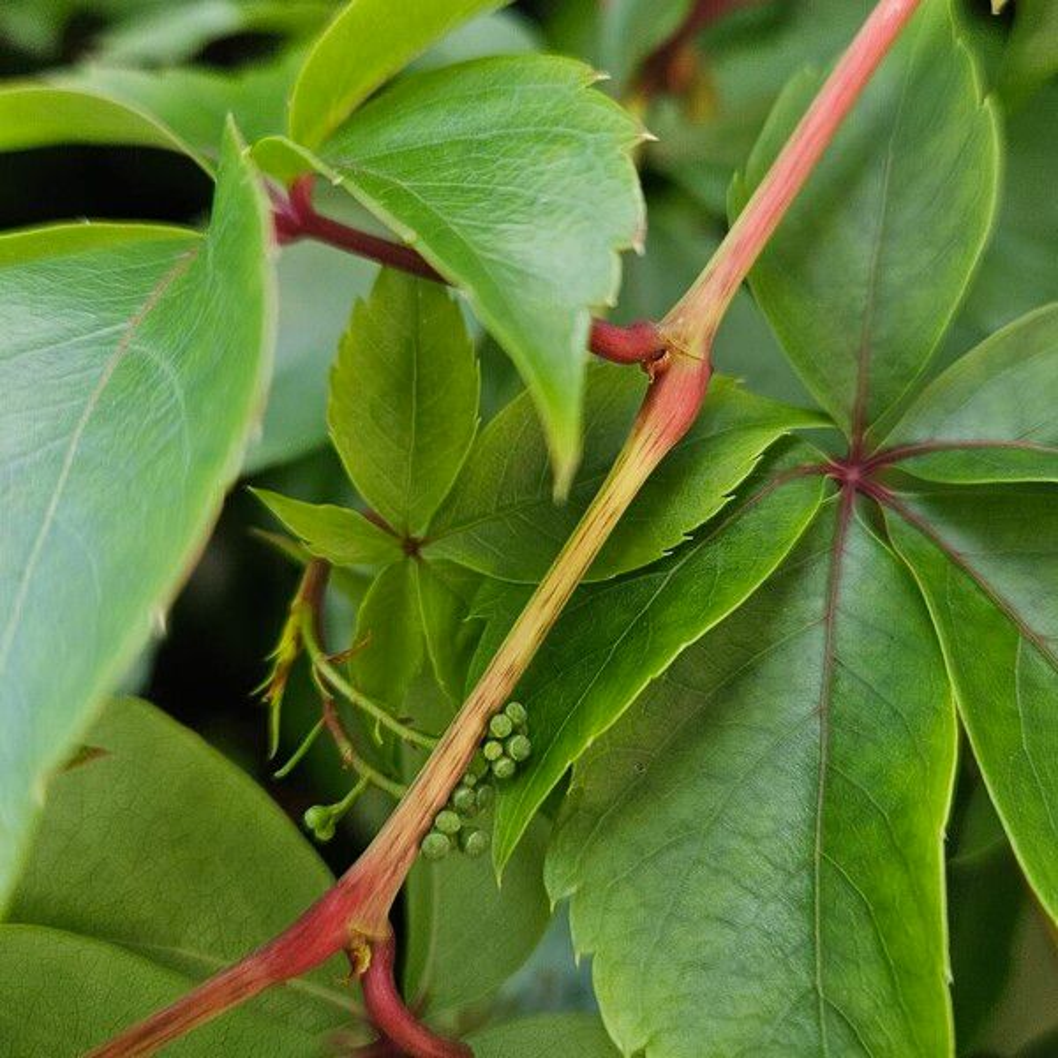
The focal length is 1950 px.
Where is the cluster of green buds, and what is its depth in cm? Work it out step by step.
Location: (480, 785)
Edges: (438, 859), (524, 706)
Size in pixels = √((524 - 438)² + (859 - 706)²) = 176 px
Physical size ≈ 1.7 cm
Distance = focal length · physical size / size in pixels = 1950 · 1.7 / 176 = 18.8 cm
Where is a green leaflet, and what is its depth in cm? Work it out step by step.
Location: (506, 205)
Edges: (432, 71), (577, 459)
Size in pixels = √((577 - 432)² + (459 - 71)²) = 414 px
Physical size ≈ 3.8 cm
Distance = focal length · physical size / size in pixels = 1950 · 3.8 / 414 = 17.9 cm
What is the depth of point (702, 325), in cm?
19.6
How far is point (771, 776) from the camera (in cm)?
19.9
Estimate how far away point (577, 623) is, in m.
0.201
